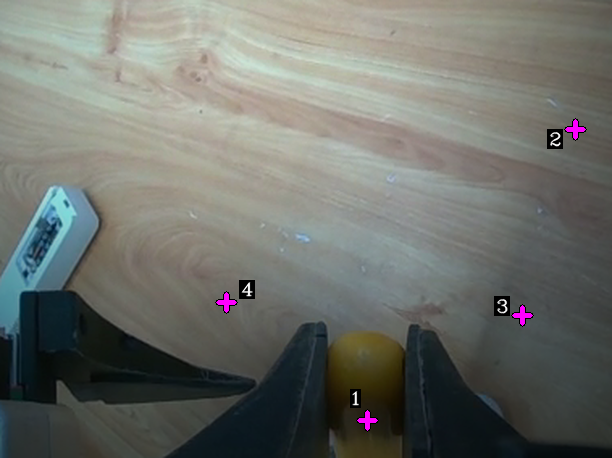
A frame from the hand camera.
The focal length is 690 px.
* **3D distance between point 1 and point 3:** 0.147 m
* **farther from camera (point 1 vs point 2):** point 2
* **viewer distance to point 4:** 0.353 m
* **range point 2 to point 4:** 0.189 m
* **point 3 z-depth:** 0.250 m
